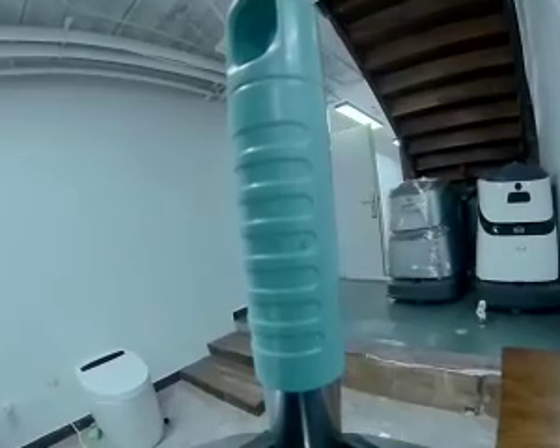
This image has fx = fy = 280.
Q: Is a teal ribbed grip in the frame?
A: yes
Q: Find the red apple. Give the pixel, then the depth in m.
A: This image doesn't seem to have a red apple in it.
